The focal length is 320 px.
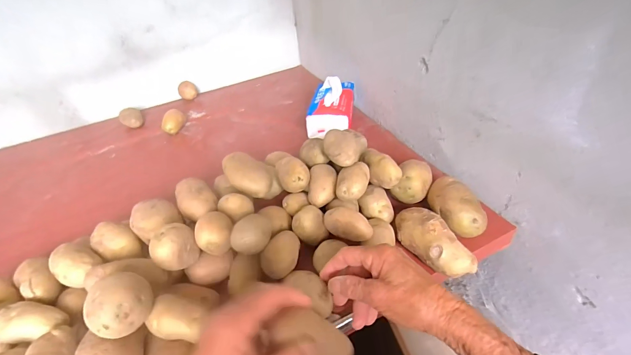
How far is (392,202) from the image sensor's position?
0.513 meters

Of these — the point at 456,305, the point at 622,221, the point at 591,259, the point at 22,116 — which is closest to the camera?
the point at 456,305

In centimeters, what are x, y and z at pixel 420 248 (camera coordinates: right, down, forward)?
(13.8, 9.4, 42.2)

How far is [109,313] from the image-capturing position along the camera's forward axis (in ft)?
0.960

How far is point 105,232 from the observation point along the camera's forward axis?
16.36 inches

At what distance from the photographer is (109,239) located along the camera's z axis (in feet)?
1.363

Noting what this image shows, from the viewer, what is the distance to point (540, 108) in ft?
1.285

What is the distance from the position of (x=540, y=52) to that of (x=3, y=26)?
0.974 meters

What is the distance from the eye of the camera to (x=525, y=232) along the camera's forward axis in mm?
474

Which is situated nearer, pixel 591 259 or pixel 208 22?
pixel 591 259

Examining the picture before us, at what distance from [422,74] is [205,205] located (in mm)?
410

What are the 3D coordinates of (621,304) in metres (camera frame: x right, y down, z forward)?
(0.370, 0.153, 0.388)

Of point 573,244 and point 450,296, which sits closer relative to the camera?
point 450,296

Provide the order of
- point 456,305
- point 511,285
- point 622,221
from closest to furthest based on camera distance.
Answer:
point 456,305 → point 622,221 → point 511,285

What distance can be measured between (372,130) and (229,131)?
32.5 cm

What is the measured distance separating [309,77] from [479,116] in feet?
1.845

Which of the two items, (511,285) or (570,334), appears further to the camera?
(511,285)

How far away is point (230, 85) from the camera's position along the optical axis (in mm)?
933

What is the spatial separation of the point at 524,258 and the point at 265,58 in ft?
2.610

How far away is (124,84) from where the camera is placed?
32.37 inches

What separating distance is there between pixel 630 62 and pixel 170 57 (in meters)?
0.891

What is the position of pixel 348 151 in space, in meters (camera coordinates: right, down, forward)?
(0.047, -0.038, 0.461)

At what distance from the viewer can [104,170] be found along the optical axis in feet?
2.235
